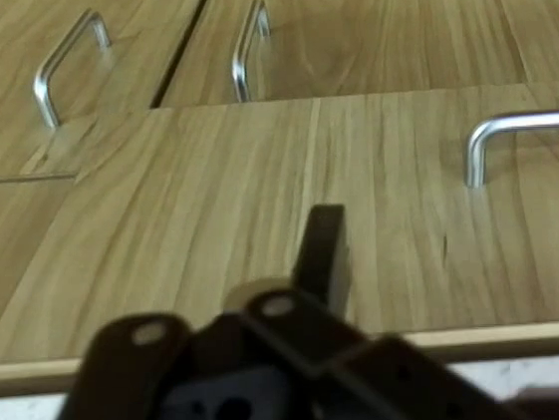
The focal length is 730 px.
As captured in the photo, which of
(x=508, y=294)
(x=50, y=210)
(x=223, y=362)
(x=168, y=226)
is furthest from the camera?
(x=50, y=210)

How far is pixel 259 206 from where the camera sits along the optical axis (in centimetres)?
30.3

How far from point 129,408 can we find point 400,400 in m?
0.035

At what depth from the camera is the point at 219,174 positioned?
325mm

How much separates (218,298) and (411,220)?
0.253 ft

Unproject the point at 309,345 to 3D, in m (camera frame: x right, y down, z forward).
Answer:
(0.005, 0.019, 0.107)

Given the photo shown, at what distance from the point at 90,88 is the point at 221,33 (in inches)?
4.17

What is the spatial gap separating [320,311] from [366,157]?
20.6 cm

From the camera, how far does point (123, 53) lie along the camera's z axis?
511 mm

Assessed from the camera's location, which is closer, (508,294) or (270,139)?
(508,294)

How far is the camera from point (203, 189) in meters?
0.317

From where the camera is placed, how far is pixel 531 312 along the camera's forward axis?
23.2 centimetres

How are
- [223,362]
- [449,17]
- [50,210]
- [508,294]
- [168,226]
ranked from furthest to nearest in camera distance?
1. [449,17]
2. [50,210]
3. [168,226]
4. [508,294]
5. [223,362]

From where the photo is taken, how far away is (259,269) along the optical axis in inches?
10.72

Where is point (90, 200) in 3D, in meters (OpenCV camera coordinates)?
(-0.078, -0.005, 0.324)

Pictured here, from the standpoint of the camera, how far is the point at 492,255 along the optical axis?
0.256m

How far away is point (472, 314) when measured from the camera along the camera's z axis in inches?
9.31

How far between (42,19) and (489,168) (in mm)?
399

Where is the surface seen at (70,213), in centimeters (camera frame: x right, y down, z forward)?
(-8.3, 0.1, 31.7)

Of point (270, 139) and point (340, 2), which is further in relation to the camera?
point (340, 2)

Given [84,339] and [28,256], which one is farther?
[28,256]

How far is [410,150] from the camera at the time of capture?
0.316 metres
